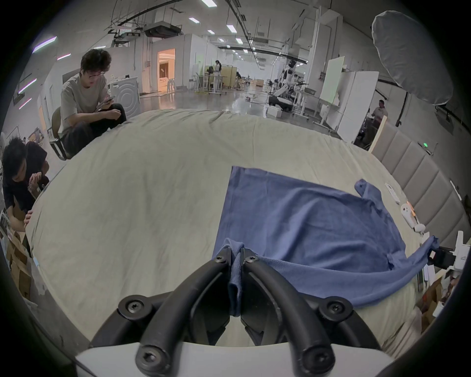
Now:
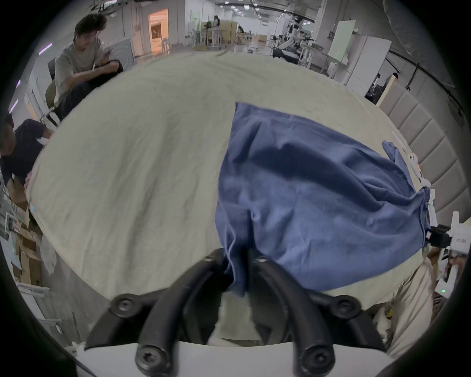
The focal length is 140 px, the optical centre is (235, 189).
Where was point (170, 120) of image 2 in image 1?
[159, 236]
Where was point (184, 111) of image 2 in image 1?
[172, 225]
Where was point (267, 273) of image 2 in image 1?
on the gripper
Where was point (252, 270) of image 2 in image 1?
on the gripper
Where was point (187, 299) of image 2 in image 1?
on the gripper
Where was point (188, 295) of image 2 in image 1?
on the gripper
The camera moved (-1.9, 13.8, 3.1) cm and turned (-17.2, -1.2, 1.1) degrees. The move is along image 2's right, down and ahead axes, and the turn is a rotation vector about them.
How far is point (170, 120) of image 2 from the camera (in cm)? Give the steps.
In image 1: (159, 236)
Lens distortion: too large to triangulate
Depth ≈ 20.7 cm
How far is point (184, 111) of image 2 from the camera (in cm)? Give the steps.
In image 1: (172, 225)
Lens distortion: too large to triangulate
Depth ≈ 22.1 cm
